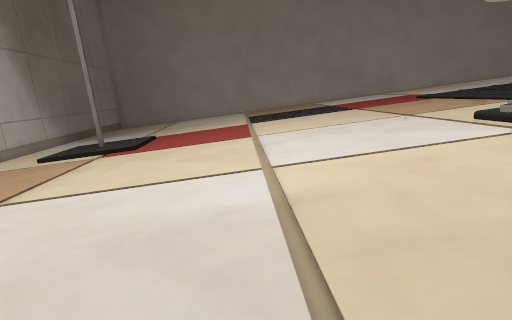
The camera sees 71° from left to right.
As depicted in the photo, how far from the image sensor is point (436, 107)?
2412 millimetres

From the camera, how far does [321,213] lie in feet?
2.42

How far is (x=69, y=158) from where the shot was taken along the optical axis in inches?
90.35

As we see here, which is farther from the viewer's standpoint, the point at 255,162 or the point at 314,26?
the point at 314,26

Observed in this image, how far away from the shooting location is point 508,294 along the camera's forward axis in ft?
1.33

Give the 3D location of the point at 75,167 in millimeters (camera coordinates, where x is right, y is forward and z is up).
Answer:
(-964, 1906, -40)

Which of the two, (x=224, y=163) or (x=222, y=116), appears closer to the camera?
(x=224, y=163)

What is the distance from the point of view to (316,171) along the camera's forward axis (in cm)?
109.7

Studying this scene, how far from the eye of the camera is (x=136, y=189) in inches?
46.65

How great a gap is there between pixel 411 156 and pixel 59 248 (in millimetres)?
995

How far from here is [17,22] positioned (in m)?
3.18

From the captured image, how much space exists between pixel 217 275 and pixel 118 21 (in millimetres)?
5554

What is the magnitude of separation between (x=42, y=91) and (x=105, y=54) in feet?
6.78

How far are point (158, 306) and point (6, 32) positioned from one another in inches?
135.70

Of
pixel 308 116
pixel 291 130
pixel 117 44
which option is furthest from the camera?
pixel 117 44

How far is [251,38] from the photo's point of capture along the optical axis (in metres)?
5.38

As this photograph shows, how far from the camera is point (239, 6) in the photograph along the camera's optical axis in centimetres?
528.9

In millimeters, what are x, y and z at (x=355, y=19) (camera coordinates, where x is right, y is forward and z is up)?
(1507, 5405, 2128)

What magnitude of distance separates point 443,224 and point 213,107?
510.7 centimetres

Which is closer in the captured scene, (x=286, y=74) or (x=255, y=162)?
(x=255, y=162)

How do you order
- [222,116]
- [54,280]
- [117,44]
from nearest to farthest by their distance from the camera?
[54,280] < [222,116] < [117,44]

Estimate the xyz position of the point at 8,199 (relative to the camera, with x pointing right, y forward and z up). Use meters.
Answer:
(-0.942, 1.359, -0.150)

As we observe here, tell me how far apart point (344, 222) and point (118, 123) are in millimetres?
5268
